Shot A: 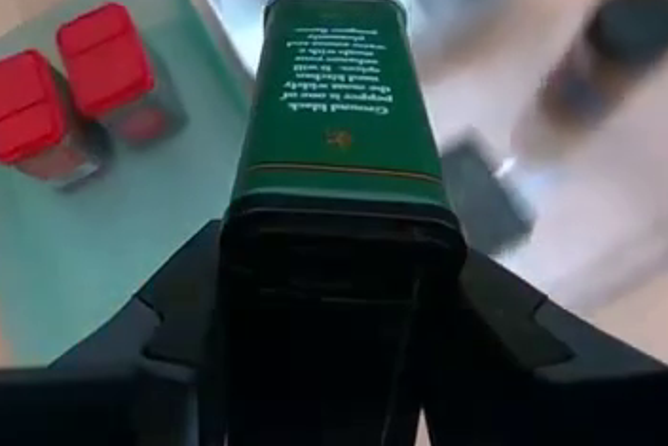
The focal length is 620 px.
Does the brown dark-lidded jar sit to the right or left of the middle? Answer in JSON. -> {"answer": "right"}
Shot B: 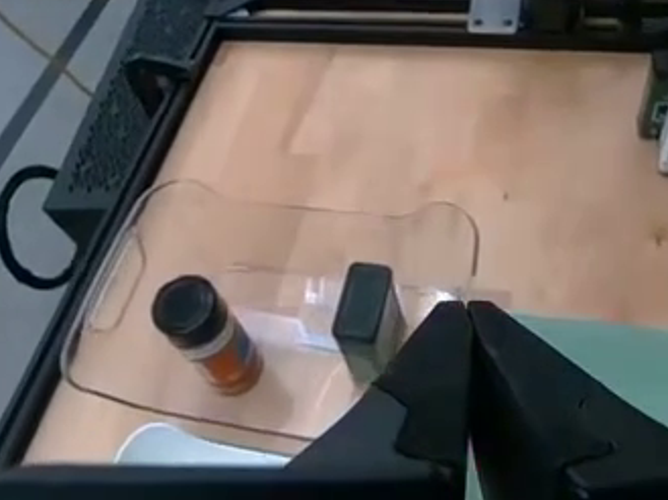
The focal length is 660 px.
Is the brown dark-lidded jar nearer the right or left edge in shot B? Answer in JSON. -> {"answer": "left"}
